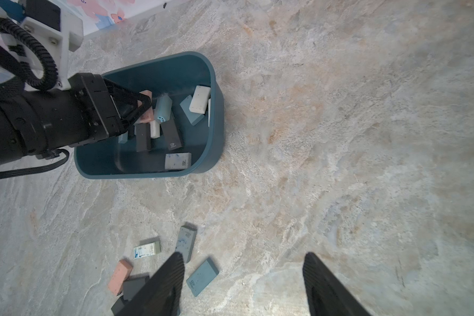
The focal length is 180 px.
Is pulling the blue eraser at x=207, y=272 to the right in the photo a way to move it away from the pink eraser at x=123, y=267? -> yes
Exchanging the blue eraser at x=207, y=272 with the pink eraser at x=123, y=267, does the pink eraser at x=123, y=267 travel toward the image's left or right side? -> right
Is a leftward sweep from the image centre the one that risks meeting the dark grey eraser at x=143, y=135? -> yes
